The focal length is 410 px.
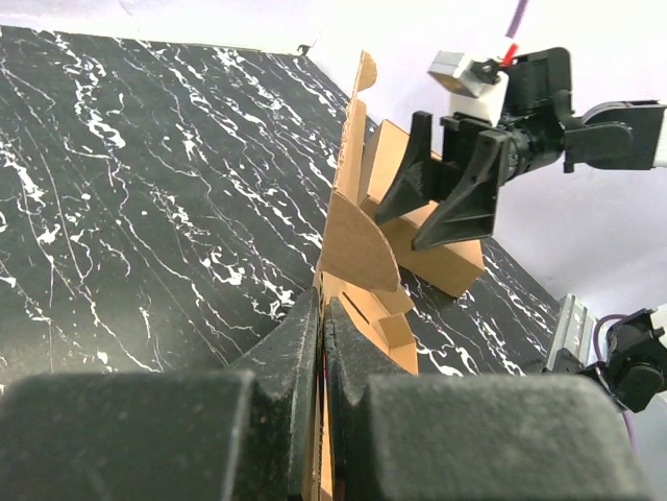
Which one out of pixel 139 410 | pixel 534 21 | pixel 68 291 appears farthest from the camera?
pixel 534 21

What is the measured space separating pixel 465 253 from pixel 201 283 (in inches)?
13.11

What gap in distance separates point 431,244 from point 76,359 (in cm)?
30.4

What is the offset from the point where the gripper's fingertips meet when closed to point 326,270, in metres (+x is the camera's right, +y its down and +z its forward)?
(0.002, -0.014, -0.023)

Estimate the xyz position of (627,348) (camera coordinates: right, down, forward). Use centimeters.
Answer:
(34.4, 10.8, 45.9)

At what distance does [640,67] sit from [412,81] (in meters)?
0.370

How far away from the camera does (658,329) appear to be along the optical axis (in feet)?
1.467

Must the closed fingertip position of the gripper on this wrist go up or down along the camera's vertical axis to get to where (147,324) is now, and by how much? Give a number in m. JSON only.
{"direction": "down", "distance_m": 0.035}

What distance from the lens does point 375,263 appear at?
0.417 feet

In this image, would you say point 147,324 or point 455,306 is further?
point 455,306

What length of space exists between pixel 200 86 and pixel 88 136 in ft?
0.707

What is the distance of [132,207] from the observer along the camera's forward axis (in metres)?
0.374

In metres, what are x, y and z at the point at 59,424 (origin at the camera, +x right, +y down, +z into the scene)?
(-0.021, 0.013, 0.031)

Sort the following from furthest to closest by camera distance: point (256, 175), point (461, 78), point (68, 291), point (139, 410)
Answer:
point (256, 175) → point (461, 78) → point (68, 291) → point (139, 410)

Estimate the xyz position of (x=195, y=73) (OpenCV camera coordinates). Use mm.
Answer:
(-188, -259, 586)

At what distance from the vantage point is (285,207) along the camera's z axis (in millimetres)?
493

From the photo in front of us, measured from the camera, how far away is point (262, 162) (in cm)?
52.9

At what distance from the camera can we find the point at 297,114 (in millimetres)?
668

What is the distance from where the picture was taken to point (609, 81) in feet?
2.113

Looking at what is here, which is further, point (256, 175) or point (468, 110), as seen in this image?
point (256, 175)

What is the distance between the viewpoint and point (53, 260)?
0.304 meters

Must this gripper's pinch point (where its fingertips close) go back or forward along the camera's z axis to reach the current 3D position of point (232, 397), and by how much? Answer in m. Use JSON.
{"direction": "back", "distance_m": 0.115}

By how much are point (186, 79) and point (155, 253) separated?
31.9 centimetres

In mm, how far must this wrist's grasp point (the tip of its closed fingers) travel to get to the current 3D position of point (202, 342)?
206

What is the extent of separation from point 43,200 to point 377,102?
69.1cm

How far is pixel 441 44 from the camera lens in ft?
2.506

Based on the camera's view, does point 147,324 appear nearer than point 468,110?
Yes
